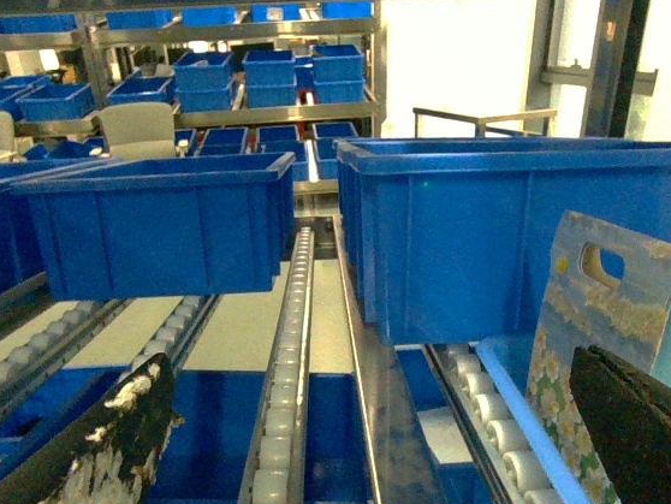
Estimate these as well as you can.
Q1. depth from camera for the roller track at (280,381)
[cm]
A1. 44.7 centimetres.

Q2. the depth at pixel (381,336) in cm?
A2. 43.8 centimetres.

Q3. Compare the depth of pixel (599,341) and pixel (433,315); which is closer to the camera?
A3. Pixel (599,341).

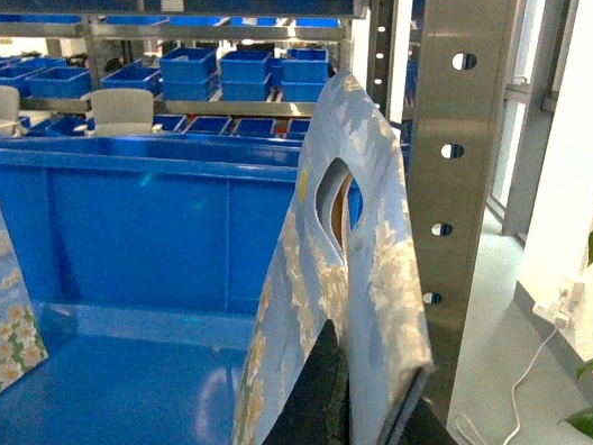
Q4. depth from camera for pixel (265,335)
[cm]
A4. 16.0 centimetres.

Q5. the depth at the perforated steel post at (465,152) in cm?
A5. 25.9 centimetres.

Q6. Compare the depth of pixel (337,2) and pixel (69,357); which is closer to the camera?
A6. Pixel (69,357).

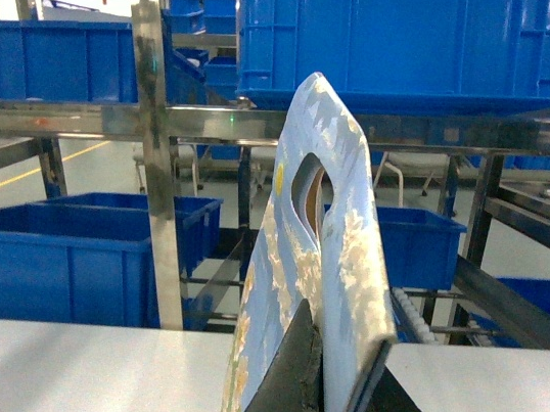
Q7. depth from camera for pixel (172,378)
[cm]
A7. 55.9 centimetres.

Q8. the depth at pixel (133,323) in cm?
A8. 73.4 centimetres.

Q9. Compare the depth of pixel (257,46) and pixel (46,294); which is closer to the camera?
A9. Pixel (257,46).

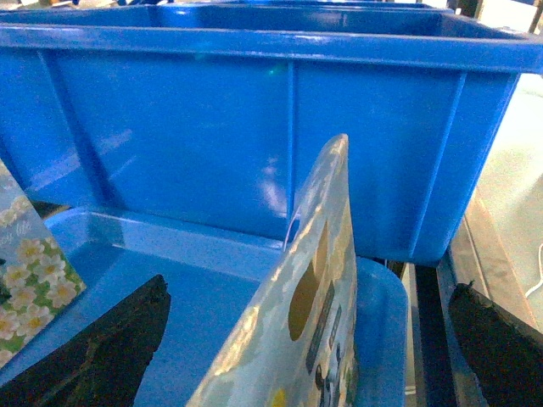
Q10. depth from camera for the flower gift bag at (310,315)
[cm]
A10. 10.6 centimetres.

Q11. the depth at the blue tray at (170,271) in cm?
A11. 29.6 centimetres.

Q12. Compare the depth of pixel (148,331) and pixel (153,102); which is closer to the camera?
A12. Pixel (148,331).

